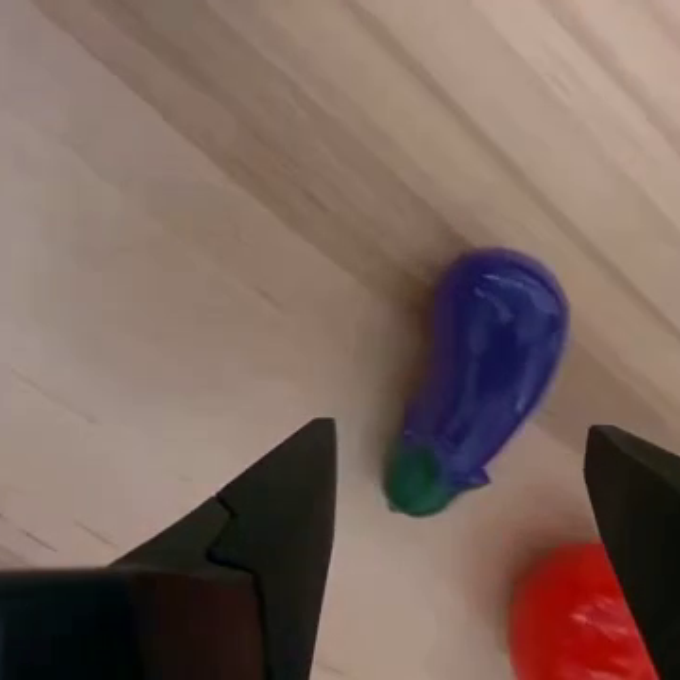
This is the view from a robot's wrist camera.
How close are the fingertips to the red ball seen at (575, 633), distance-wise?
9.2 cm
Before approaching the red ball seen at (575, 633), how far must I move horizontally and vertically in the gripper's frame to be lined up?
right: 3.8 cm; down: 7.7 cm
